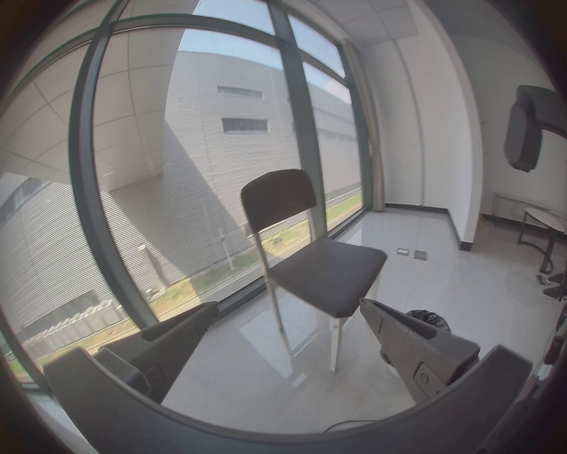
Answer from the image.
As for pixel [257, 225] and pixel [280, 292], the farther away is pixel [280, 292].
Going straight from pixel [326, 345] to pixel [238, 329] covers 0.513 meters.
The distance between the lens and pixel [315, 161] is 1.220 meters.
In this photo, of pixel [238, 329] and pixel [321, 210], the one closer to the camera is pixel [238, 329].
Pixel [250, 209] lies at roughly 0.542 meters from the camera.
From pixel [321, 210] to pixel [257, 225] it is 0.926 meters.
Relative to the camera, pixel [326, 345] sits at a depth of 0.626 meters.
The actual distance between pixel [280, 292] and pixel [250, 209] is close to 0.754 meters.
